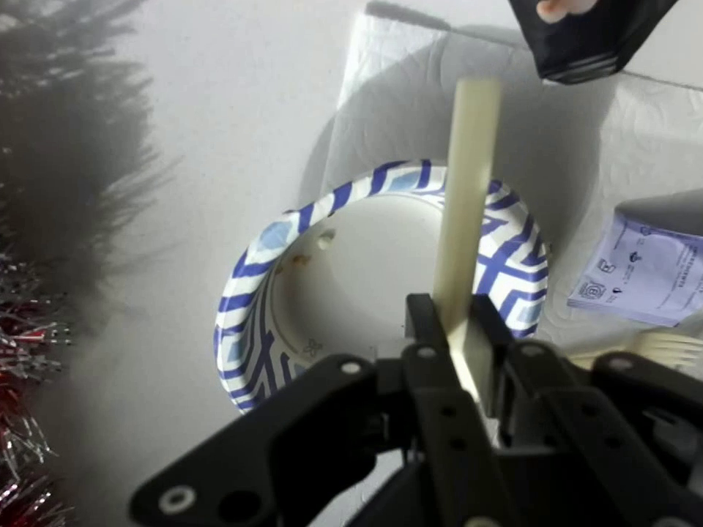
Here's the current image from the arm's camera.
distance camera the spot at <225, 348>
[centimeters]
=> The camera is 20.5 cm from the spot at <225, 348>.
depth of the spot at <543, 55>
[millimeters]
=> Around 184 mm.
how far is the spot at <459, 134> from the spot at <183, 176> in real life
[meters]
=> Estimated: 0.116 m.
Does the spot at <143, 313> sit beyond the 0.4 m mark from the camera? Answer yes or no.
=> no
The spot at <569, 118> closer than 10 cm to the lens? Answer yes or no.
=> no
